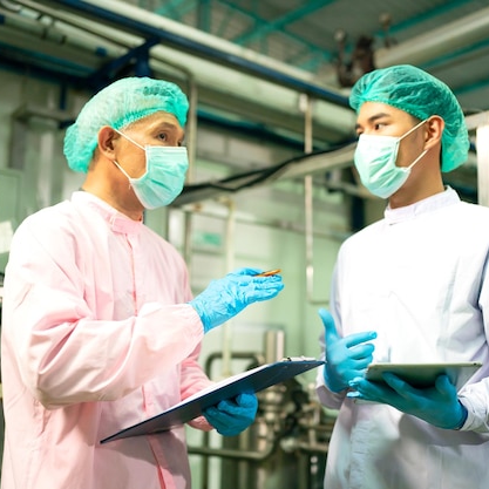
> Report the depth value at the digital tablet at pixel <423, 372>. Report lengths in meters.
1.567
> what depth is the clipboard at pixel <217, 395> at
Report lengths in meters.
1.658
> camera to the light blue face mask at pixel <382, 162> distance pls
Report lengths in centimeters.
189.1
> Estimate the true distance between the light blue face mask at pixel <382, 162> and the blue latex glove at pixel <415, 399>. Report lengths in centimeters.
49.5
